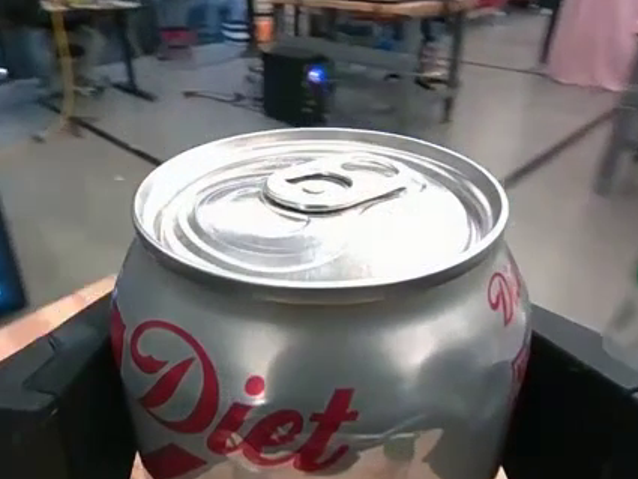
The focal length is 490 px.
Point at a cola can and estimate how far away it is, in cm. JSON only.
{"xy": [322, 304], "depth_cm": 6.0}
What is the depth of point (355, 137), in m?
0.09
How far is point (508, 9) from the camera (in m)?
5.70
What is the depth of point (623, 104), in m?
2.22
